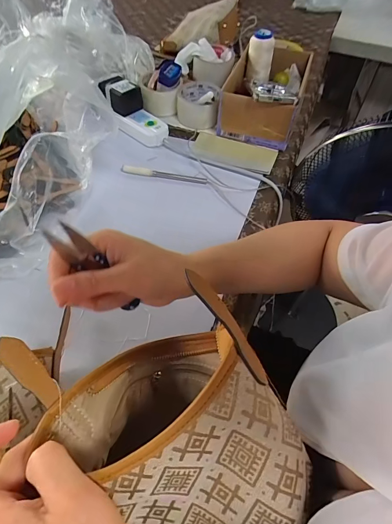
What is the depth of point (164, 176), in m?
0.568
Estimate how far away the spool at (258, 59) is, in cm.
67.3
